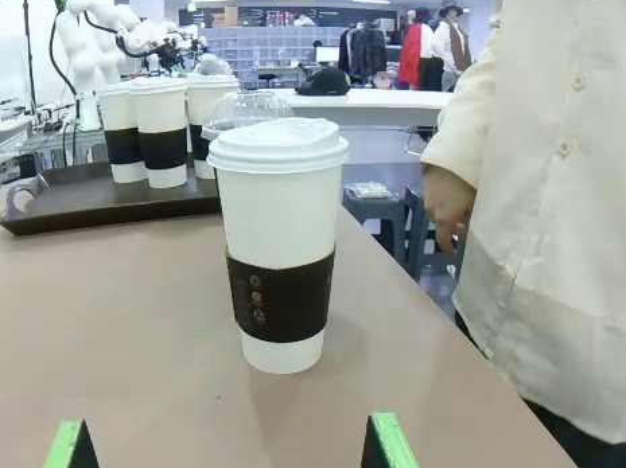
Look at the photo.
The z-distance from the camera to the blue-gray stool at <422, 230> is 2.280 m.
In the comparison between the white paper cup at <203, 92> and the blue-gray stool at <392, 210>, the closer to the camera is the white paper cup.
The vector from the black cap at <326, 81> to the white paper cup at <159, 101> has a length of 1.494 m.
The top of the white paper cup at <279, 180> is 0.168 m above the table.
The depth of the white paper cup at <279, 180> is 0.271 m.
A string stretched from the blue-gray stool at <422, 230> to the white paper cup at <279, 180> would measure 2.128 m.
